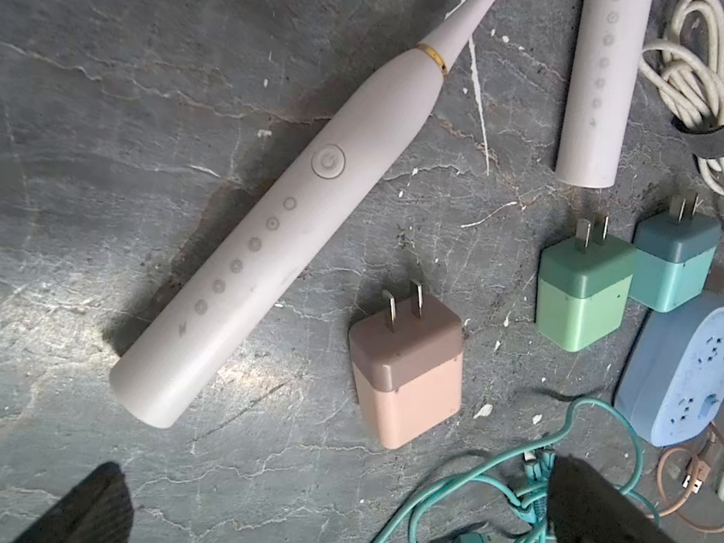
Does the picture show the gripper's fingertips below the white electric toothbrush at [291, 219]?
yes
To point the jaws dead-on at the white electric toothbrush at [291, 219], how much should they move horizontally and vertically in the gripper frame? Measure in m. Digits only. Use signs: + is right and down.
-0.015, -0.027
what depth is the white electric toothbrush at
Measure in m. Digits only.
0.139
